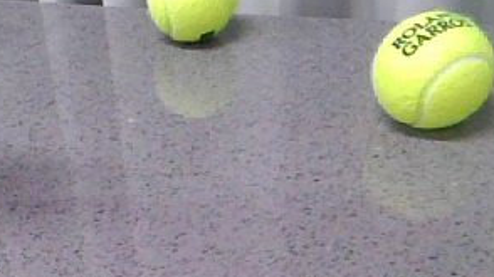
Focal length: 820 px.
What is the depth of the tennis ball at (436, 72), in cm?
45.2
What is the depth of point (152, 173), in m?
0.47
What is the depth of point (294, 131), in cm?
49.1
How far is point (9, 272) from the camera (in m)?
0.40
